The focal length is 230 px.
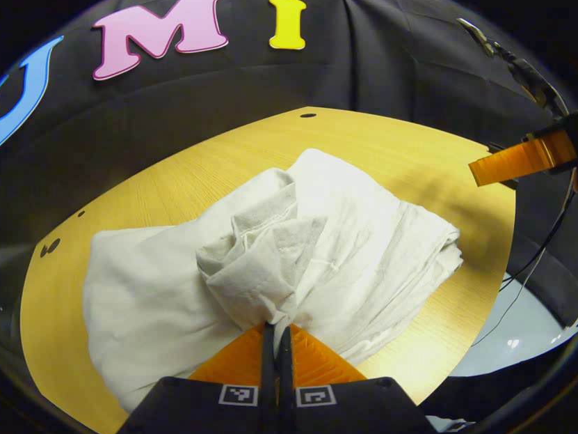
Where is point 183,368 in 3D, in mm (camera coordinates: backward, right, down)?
(-105, -70, 116)

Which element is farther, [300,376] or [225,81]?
[225,81]

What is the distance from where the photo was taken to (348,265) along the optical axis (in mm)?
156

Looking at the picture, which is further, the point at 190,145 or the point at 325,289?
the point at 190,145

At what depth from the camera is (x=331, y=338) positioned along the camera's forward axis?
0.116 m

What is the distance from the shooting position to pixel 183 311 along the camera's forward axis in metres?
0.137

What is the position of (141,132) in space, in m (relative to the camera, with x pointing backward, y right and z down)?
(-0.415, -0.350, -0.240)

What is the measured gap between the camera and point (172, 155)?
52.0cm

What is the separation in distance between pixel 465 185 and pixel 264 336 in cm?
36.1

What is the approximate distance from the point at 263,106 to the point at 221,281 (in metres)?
0.689

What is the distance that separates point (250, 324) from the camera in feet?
0.404

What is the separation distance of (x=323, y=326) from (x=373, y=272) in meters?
0.058

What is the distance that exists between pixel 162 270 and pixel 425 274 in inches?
8.27

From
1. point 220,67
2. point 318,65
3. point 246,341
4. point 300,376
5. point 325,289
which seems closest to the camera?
point 300,376

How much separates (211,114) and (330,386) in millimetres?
672

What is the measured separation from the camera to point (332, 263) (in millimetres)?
160

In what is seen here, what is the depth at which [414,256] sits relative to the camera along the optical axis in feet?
0.499

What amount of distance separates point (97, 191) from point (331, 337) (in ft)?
1.954

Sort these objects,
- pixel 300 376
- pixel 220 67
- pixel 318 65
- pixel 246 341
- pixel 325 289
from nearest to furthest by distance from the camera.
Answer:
pixel 300 376 → pixel 246 341 → pixel 325 289 → pixel 220 67 → pixel 318 65

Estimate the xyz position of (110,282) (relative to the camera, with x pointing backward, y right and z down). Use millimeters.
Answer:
(-150, -167, 67)

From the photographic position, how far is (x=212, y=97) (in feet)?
1.680

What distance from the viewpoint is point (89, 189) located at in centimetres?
37.4

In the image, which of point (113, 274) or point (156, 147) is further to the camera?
point (156, 147)
